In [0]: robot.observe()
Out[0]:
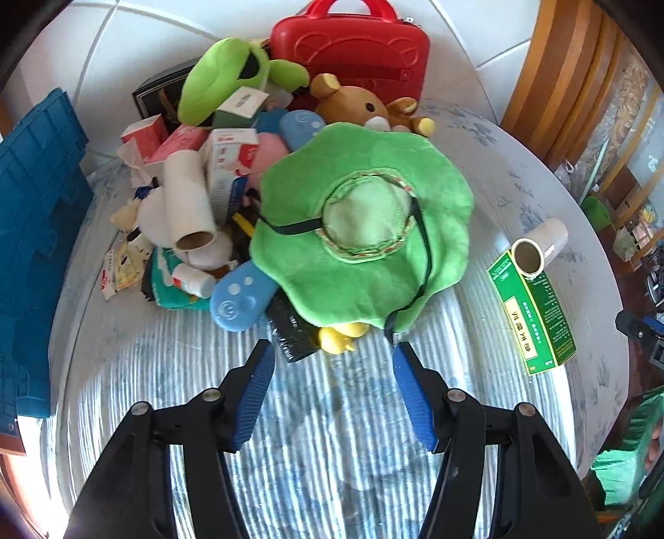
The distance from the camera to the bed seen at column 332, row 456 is 20.5 centimeters.
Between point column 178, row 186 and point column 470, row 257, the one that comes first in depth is point column 178, row 186.
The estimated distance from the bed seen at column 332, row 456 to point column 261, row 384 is 17.0 centimeters.
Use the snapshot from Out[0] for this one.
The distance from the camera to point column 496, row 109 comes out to 57.7 centimeters.
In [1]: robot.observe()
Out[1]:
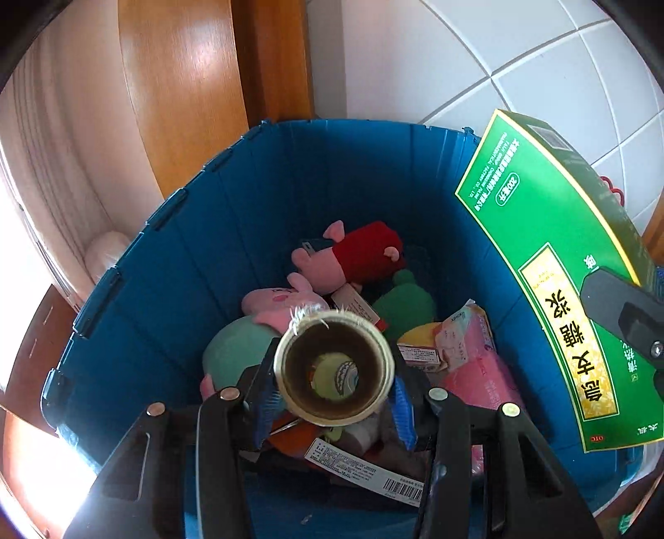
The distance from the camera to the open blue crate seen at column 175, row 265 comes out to 21.7 centimeters.
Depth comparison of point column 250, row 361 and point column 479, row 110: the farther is point column 479, row 110.
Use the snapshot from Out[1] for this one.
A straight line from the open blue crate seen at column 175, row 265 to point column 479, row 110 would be 69.7 centimeters long.
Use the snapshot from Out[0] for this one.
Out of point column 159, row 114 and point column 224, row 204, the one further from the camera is point column 159, row 114.
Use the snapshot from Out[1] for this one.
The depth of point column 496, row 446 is 5.4 centimeters.
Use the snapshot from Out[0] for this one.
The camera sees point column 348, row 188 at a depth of 22.7 centimeters.
